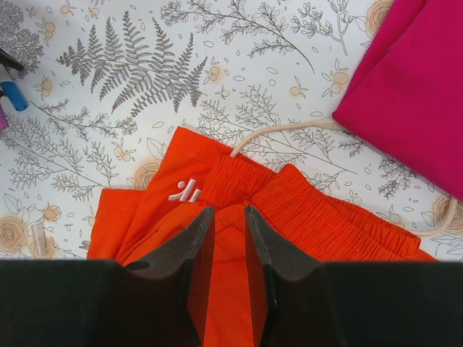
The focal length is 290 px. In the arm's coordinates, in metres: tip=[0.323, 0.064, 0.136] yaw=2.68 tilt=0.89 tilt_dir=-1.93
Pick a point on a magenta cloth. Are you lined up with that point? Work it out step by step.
Magenta cloth: pixel (401, 104)
Going straight down, the gripper lands at: (244, 199)
Error right in the image ≈ 0.130 m
Error up in the image ≈ 0.080 m
Image right, in the arm's axes = (cos(yaw), sin(yaw)) = (cos(2.68), sin(2.68)) = (-0.895, 0.445)
Image up, in the arm's axes = (-sin(yaw), cos(yaw)) = (-0.445, -0.895)
Move = error right × image right + error up × image up = 0.130 × (-0.895, 0.445) + 0.080 × (-0.445, -0.895) = (-0.152, -0.014) m
New position = tip + move = (0.323, 0.064) + (-0.152, -0.014) = (0.171, 0.050) m
Length of the move = √((-0.152)² + (-0.014)²) = 0.153 m
Lined up (within 0.02 m)? 0.153 ≥ 0.02, so no
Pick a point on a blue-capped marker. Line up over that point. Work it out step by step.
Blue-capped marker: pixel (11, 92)
Going straight down, the gripper lands at: (244, 199)
Error right in the image ≈ -0.244 m
Error up in the image ≈ 0.107 m
Image right, in the arm's axes = (cos(yaw), sin(yaw)) = (cos(2.68), sin(2.68)) = (-0.895, 0.445)
Image up, in the arm's axes = (-sin(yaw), cos(yaw)) = (-0.445, -0.895)
Move = error right × image right + error up × image up = -0.244 × (-0.895, 0.445) + 0.107 × (-0.445, -0.895) = (0.171, -0.204) m
New position = tip + move = (0.323, 0.064) + (0.171, -0.204) = (0.494, -0.140) m
Length of the move = √(0.171² + (-0.204)²) = 0.266 m
Lined up already (within 0.02 m)? 0.266 ≥ 0.02, so no
